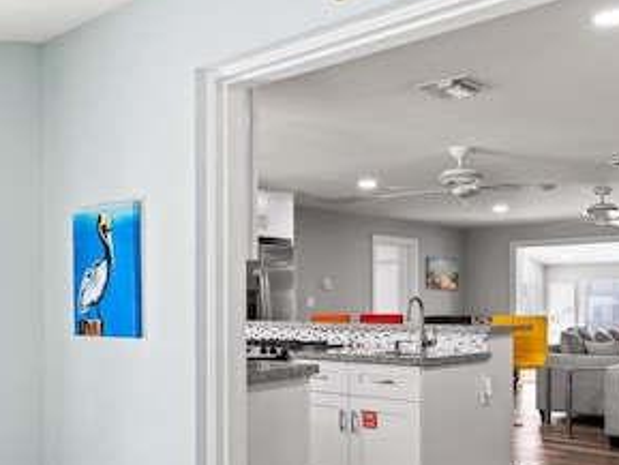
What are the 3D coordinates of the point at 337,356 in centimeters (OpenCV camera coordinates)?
(16, 71, 467)

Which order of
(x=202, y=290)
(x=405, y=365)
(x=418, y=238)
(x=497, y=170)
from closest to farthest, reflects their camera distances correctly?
(x=202, y=290), (x=405, y=365), (x=497, y=170), (x=418, y=238)

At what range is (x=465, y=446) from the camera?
4.66m

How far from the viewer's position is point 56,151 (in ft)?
11.0

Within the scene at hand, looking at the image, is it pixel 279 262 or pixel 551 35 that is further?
pixel 279 262

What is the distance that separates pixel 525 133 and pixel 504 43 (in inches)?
80.9

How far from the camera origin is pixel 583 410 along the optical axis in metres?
7.55

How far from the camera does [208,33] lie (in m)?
2.72

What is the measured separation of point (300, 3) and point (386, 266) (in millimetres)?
9487

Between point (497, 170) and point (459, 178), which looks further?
point (497, 170)

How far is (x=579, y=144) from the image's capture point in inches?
237

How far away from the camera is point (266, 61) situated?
8.50 feet

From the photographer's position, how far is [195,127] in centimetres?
276

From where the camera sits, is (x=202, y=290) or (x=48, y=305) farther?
(x=48, y=305)

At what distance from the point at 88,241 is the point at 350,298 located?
25.4 ft

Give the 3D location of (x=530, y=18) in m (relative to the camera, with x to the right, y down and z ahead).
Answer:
(0.88, -0.85, 3.36)

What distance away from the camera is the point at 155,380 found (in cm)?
287

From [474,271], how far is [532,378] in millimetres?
1826

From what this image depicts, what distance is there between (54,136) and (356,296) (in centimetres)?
772

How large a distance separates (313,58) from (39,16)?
3.86ft

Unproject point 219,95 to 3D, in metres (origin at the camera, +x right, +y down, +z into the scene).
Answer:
(-0.31, -0.46, 2.78)

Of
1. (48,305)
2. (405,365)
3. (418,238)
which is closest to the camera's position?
(48,305)

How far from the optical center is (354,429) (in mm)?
4615
